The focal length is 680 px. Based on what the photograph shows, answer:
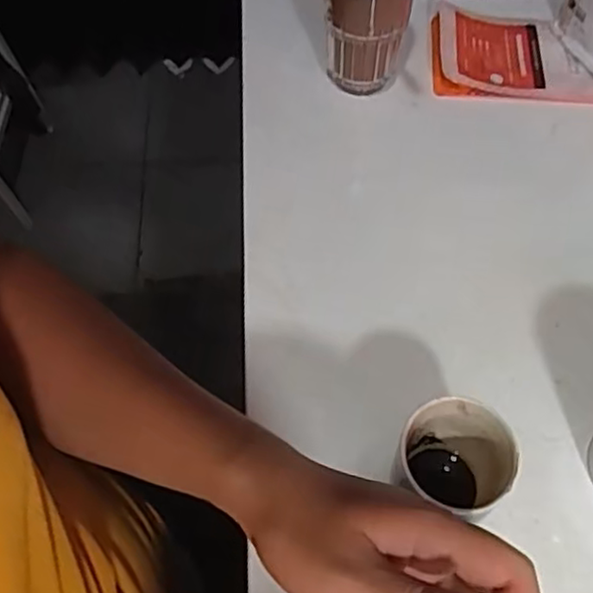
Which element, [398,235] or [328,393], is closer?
[328,393]

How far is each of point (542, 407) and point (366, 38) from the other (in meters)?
0.33

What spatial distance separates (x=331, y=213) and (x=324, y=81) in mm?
155

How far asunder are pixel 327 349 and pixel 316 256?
8.2 centimetres

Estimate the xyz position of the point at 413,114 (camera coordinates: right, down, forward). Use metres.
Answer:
(0.107, -0.165, 0.609)

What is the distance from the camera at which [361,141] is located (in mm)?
598

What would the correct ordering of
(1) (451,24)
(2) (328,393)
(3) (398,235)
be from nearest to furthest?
(2) (328,393)
(3) (398,235)
(1) (451,24)

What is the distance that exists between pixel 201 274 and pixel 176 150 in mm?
347

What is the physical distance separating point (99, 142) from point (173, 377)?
1.68 m

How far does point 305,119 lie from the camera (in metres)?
0.63

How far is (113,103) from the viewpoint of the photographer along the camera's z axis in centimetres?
196.4

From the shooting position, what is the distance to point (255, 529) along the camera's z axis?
0.29m

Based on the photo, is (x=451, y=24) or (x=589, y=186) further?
(x=451, y=24)

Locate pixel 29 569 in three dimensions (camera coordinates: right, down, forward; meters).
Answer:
(-0.105, 0.108, 0.274)

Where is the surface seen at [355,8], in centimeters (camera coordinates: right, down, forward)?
(4.8, -22.9, 53.9)

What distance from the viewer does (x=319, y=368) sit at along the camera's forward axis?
1.582 ft

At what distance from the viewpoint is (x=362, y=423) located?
1.585 ft

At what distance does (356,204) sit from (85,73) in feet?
5.61

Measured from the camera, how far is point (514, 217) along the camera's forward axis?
1.749 feet

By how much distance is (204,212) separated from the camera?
68.44 inches

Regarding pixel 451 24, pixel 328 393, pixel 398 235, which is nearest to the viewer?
pixel 328 393

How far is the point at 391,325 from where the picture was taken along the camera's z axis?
0.51m

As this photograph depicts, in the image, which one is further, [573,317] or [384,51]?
[384,51]
